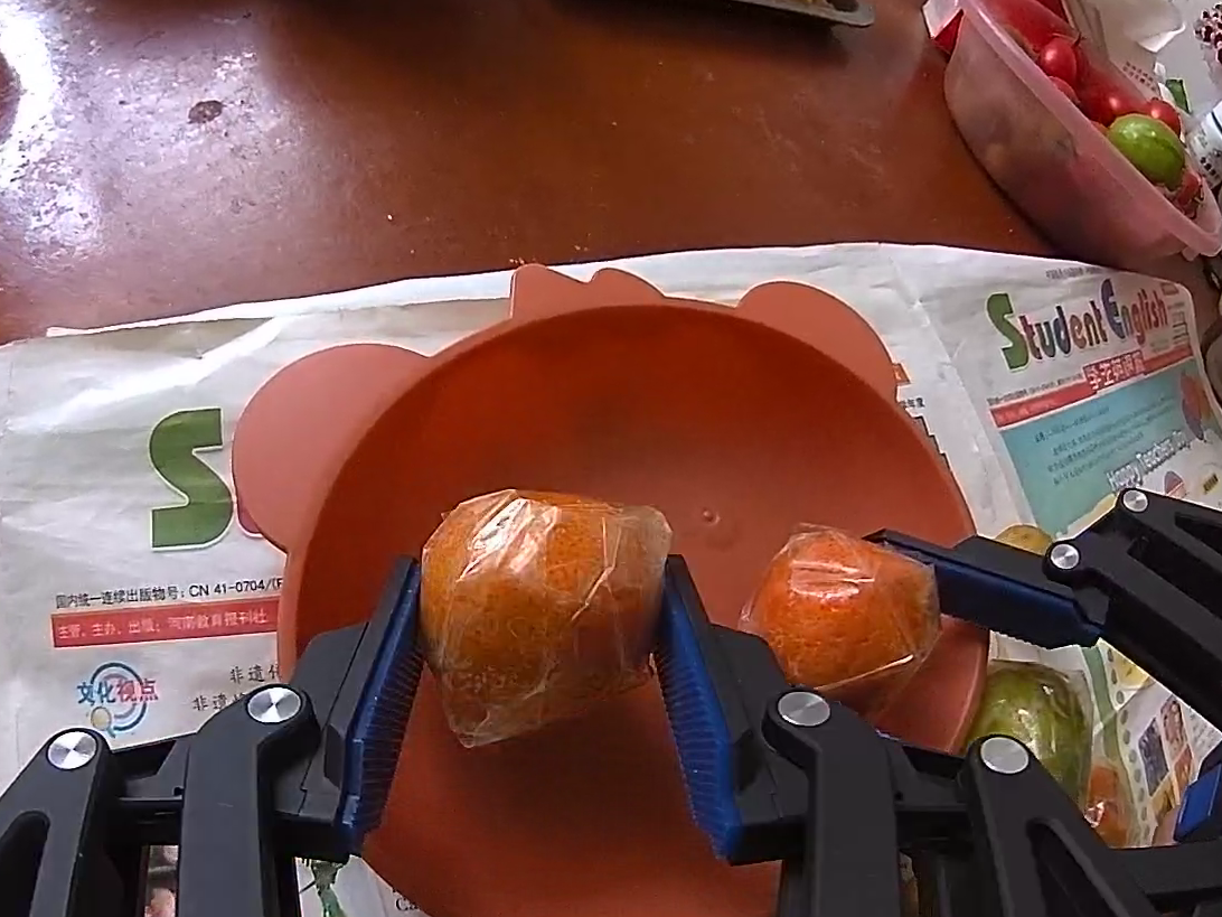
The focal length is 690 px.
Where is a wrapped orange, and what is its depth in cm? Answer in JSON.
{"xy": [536, 616], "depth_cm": 9.4}
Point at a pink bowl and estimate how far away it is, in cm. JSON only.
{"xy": [648, 392], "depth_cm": 16.3}
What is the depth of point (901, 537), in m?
0.138
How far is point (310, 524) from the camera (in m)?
0.117
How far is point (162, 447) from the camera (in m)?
0.139
